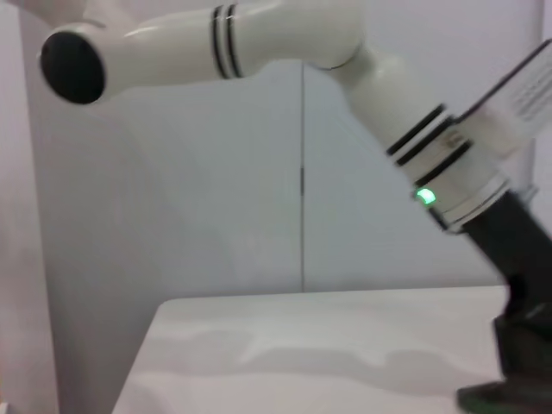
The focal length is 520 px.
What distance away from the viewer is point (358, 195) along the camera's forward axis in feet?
2.660

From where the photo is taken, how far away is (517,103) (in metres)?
0.373

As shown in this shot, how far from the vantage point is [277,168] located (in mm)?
784

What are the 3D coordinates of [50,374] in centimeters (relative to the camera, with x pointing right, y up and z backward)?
(-35.5, -25.5, -80.9)

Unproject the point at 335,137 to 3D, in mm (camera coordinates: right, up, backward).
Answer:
(81, 107, -784)

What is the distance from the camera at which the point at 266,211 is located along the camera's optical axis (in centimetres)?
80.0

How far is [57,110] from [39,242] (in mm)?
192

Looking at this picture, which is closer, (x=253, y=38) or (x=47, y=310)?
(x=253, y=38)

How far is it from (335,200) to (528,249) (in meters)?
0.445

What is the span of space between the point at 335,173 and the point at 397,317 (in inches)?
9.08

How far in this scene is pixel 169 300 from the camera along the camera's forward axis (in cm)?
80.5

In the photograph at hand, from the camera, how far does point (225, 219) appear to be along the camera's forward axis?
2.604 ft

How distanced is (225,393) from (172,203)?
12.75 inches

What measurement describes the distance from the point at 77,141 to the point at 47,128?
0.042 meters

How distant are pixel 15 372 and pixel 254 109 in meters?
0.538

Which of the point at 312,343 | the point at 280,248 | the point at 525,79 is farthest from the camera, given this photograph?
the point at 280,248

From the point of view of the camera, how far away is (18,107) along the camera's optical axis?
2.429ft

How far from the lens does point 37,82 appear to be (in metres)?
0.714

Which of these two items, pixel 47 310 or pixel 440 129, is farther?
pixel 47 310

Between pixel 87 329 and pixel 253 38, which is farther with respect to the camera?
pixel 87 329

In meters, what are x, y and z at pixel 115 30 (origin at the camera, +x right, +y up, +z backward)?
(-0.127, 0.136, -0.401)

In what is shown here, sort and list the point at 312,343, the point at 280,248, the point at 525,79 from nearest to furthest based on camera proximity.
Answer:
the point at 525,79
the point at 312,343
the point at 280,248

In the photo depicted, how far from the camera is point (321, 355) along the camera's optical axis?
63.2cm
